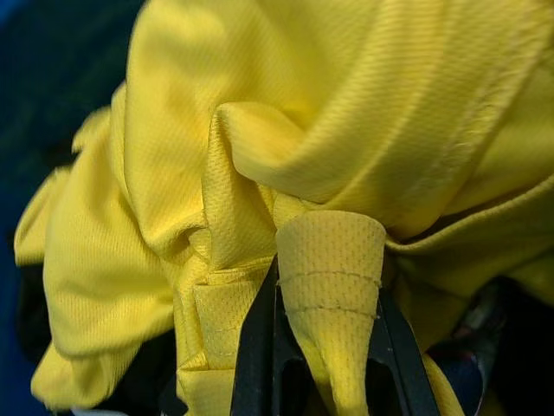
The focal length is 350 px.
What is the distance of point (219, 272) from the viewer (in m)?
0.102

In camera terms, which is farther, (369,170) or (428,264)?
(428,264)

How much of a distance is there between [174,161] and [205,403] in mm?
68

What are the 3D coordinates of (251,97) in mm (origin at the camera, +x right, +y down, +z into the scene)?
(-7, -30, 99)

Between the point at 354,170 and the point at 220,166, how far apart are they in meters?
0.035

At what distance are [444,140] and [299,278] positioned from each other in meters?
0.038

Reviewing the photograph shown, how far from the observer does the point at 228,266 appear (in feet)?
0.333

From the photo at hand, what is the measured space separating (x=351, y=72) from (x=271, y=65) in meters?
0.036

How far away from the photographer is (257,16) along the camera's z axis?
0.089 meters

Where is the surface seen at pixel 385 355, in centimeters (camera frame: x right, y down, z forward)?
(2.0, 2.8, 6.4)

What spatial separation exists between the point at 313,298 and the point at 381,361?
0.016 meters

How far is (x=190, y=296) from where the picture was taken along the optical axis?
10.6 cm

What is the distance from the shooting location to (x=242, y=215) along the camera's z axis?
0.313 ft

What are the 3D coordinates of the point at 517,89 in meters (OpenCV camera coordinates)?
(0.045, -0.021, 0.065)

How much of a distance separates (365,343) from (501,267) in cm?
5.6

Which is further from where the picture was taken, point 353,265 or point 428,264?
point 428,264

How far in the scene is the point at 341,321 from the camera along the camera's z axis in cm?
6.5

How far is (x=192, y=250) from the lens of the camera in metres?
0.110

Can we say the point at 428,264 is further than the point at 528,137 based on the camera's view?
Yes

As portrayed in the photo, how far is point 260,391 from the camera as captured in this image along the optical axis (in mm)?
60

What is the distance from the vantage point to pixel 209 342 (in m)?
0.098
